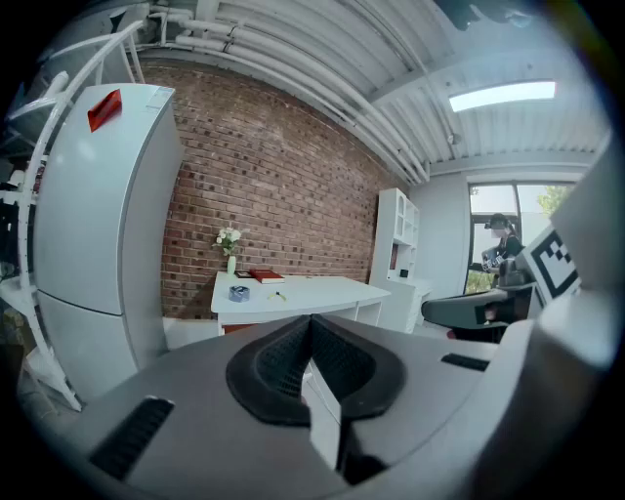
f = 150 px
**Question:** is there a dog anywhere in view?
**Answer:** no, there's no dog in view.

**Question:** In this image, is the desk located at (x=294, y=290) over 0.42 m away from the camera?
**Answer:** yes

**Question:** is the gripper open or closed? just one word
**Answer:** closed

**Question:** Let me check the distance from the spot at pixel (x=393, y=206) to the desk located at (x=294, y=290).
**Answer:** 1.64 m

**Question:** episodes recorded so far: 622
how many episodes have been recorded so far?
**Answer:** 622 episodes have been recorded so far.

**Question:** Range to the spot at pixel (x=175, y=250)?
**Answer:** 0.77 m

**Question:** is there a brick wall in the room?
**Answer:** yes, there's a brick wall at the back of the room.

